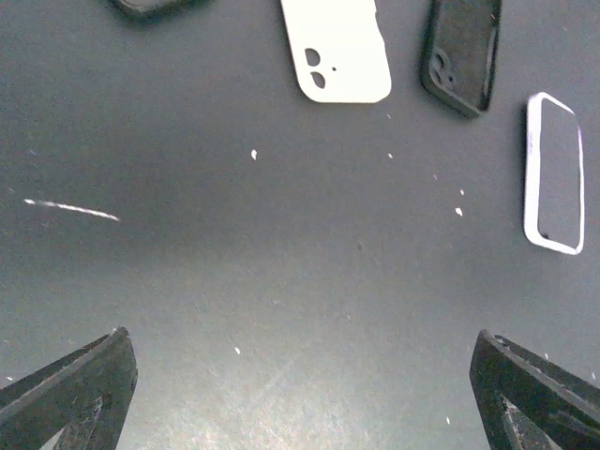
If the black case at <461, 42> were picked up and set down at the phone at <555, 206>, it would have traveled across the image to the right.
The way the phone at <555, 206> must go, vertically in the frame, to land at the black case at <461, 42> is up.
